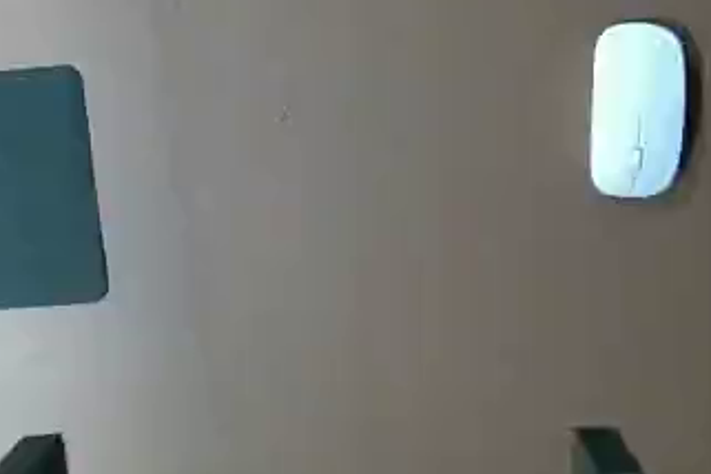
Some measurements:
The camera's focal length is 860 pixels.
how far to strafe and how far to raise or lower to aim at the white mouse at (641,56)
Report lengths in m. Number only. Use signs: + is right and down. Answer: +0.175, -0.060
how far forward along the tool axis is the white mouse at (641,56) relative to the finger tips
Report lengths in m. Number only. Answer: 0.394
